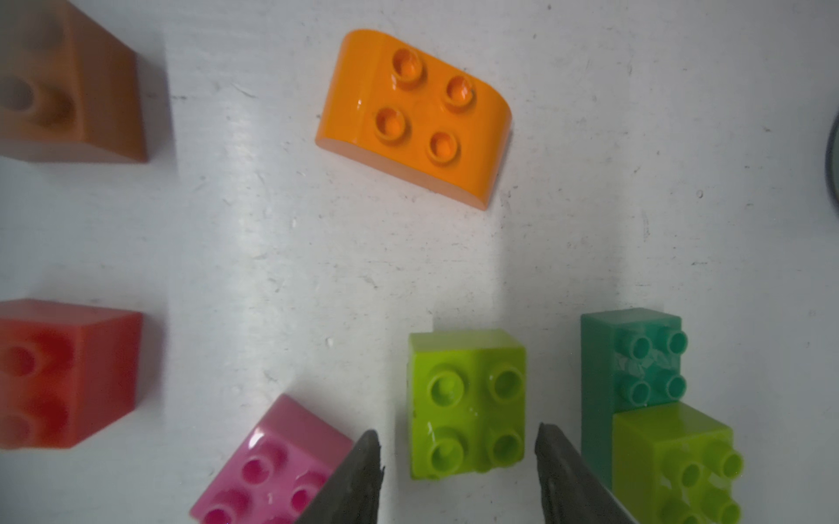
Q1. How much left-right adjustment before the fingers are lined up with the dark green brick at <636, 359> in inches? Reply in plain English.
A1. 2.8 inches to the right, more or less.

Q2. Along the direction of approach, how far does the dark green brick at <636, 359> lie ahead of the tips in inches? Reply in plain English.
A2. Looks like 0.9 inches.

Q3. Relative to my fingertips, how far to the side is the lime square brick at <468, 398> in inches? Reply in plain English.
A3. About 0.2 inches to the right, I think.

